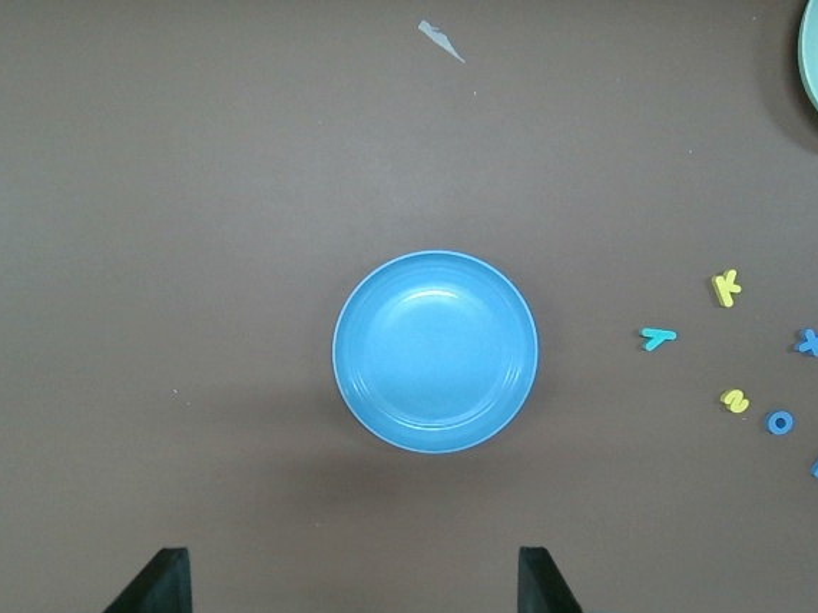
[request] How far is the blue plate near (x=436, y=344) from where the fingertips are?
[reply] Around 39.7 cm to the blue plate near (x=436, y=344).
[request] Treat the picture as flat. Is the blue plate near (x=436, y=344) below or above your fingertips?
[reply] The blue plate near (x=436, y=344) appears above the fingertips in the picture.
